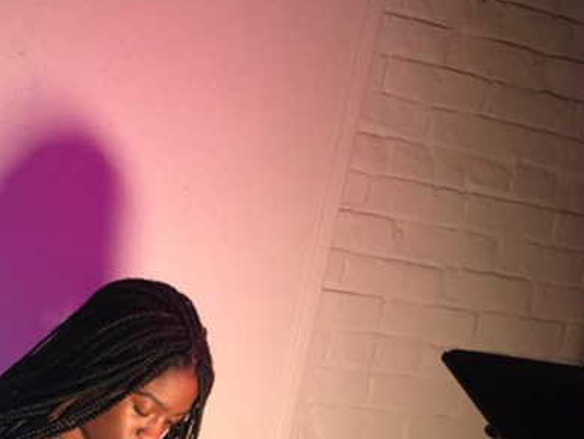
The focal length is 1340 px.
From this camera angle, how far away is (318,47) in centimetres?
279

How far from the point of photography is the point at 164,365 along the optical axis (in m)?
2.19

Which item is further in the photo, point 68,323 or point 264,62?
point 264,62

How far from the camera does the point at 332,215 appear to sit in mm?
2880

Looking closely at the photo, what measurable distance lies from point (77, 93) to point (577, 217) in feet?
4.01

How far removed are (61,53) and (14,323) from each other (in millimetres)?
542

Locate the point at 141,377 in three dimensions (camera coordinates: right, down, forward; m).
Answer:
(-0.25, 0.26, 2.18)

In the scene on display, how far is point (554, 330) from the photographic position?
10.4ft

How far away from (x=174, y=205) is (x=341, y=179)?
371 millimetres

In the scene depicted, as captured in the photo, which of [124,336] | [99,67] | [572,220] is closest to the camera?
[124,336]

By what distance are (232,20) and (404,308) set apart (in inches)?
30.0

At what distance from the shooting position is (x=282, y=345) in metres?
2.90

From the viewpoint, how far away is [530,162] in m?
3.06

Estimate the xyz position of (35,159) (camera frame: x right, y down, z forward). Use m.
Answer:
(-0.50, -0.12, 2.63)

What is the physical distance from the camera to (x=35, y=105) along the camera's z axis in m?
2.61

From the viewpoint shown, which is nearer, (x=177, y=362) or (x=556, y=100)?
(x=177, y=362)

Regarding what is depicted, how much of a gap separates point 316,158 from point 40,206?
59cm

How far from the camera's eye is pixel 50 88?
261 centimetres

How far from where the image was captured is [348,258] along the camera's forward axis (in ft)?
9.61

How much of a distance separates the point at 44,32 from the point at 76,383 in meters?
0.76

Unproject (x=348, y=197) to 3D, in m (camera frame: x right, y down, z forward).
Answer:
(0.12, -0.05, 2.90)

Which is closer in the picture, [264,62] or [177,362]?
[177,362]

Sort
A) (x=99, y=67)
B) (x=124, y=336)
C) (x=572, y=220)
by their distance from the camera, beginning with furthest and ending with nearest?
(x=572, y=220)
(x=99, y=67)
(x=124, y=336)
